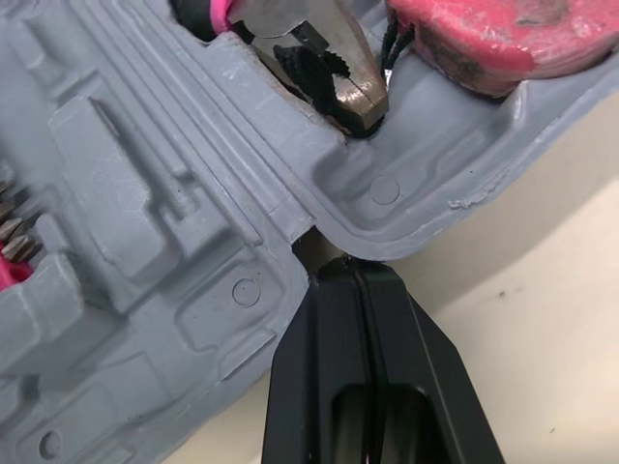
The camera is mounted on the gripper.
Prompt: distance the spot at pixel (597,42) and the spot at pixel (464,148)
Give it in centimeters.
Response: 3 cm

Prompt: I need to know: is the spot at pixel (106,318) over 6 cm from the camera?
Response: Yep

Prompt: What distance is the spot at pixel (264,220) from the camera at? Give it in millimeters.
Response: 95 mm

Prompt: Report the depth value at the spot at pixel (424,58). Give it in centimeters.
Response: 11 cm

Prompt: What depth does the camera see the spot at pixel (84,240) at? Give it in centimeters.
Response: 11 cm

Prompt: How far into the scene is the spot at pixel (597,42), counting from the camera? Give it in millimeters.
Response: 83 mm

